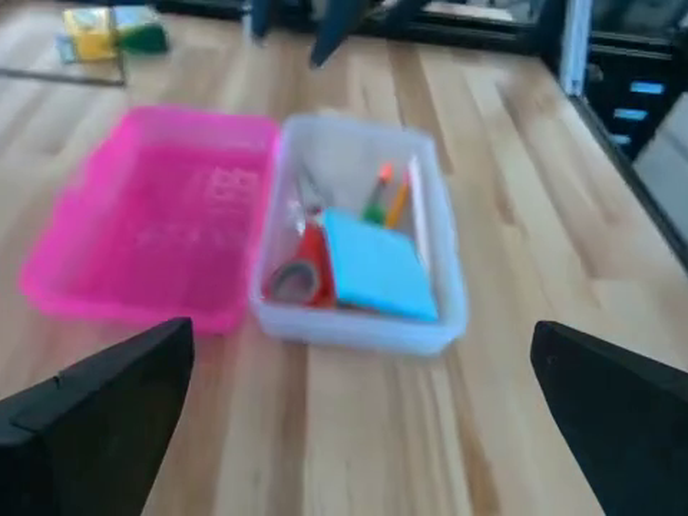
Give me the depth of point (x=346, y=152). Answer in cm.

approximately 41.3 cm

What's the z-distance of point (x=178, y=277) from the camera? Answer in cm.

approximately 29.6 cm

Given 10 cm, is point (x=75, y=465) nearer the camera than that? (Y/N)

Y

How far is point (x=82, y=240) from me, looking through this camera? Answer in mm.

approximately 310 mm

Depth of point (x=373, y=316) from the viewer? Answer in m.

approximately 0.269 m

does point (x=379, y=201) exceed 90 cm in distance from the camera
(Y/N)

N

